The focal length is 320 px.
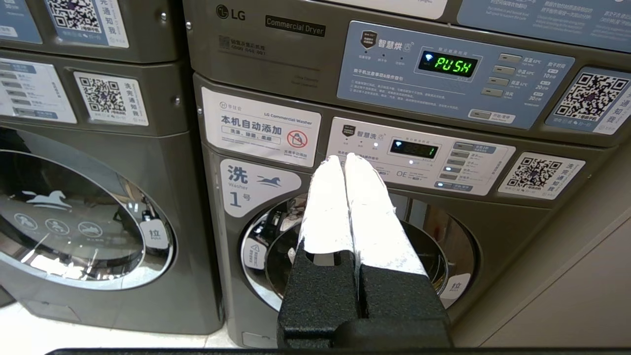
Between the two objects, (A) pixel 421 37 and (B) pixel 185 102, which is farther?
(B) pixel 185 102

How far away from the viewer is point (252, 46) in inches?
16.76

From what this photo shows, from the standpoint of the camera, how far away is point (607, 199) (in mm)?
570

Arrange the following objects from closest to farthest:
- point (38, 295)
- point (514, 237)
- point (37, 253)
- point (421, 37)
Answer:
point (421, 37), point (514, 237), point (37, 253), point (38, 295)

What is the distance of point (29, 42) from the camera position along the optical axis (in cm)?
45.8

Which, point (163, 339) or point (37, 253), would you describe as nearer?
point (37, 253)

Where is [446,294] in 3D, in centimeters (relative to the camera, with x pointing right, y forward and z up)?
(30.6, 76.4, -27.6)

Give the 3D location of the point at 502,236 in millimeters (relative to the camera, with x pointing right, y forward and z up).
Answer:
(365, 636, -116)

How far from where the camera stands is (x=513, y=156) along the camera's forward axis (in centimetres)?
49.8

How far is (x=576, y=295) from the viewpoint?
2.334ft

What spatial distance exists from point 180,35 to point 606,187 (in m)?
0.758

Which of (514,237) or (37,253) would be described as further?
(37,253)

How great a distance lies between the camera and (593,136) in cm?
47.5

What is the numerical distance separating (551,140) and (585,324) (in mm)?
577

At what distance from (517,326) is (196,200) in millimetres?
860

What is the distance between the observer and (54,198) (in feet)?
2.293

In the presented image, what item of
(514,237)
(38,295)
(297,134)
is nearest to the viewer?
(297,134)

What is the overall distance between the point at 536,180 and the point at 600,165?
0.318ft

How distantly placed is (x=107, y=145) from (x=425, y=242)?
0.642 metres

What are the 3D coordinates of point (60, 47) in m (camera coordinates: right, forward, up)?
(-0.376, 0.465, 0.190)

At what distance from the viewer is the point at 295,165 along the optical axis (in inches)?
21.55

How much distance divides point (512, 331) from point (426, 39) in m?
0.826

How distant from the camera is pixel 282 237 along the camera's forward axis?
2.245 feet
